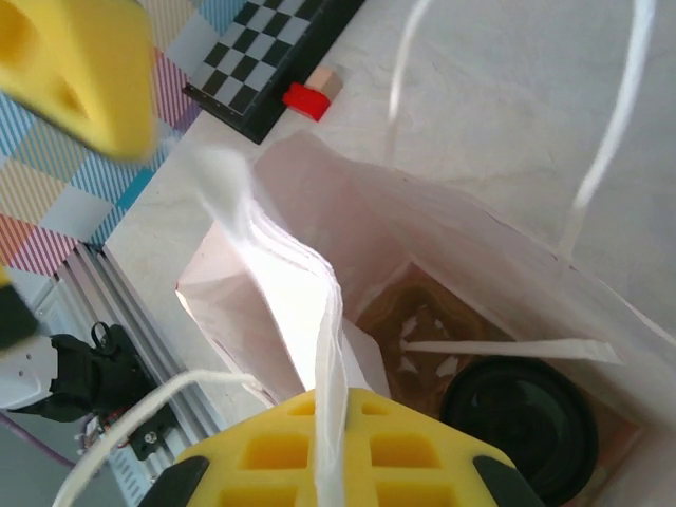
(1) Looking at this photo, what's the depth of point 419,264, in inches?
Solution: 14.8
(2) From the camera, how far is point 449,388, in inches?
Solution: 10.9
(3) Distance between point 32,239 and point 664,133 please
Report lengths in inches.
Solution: 33.8
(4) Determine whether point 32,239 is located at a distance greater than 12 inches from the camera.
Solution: yes
